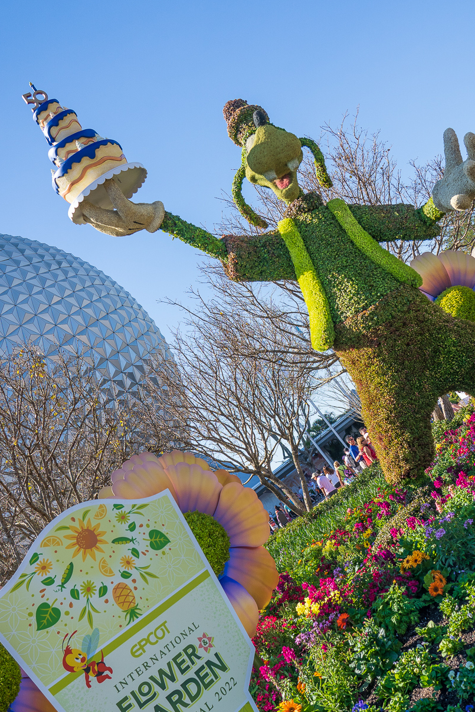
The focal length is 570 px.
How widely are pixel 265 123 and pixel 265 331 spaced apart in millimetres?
6908

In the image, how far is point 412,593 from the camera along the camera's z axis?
13.9ft

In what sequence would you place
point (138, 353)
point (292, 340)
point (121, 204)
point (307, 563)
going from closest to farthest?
point (121, 204) → point (307, 563) → point (292, 340) → point (138, 353)

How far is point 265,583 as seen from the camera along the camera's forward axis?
4.00 meters

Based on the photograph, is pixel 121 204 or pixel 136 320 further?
pixel 136 320

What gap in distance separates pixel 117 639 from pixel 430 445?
2938 millimetres

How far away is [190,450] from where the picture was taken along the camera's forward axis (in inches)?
466

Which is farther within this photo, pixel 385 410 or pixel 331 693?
pixel 385 410

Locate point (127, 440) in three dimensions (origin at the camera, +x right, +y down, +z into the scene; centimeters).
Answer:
(-216, 167, 1137)

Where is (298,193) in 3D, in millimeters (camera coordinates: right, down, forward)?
(564, -1495, 5172)

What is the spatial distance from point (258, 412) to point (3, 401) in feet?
15.5

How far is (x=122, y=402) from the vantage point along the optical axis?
1312 cm

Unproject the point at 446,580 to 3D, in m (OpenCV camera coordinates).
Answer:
(1.59, 1.71, 4.18)

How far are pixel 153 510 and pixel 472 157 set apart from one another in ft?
12.0

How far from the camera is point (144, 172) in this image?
4.68 metres

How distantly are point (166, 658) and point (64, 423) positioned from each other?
275 inches

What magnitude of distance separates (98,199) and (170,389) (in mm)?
7403

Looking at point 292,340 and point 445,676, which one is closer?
point 445,676

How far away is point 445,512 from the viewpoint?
16.1ft

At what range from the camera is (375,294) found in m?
4.68

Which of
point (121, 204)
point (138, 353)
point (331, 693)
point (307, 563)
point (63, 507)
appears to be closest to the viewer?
point (331, 693)

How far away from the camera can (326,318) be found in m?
4.68

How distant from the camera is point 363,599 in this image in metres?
4.54
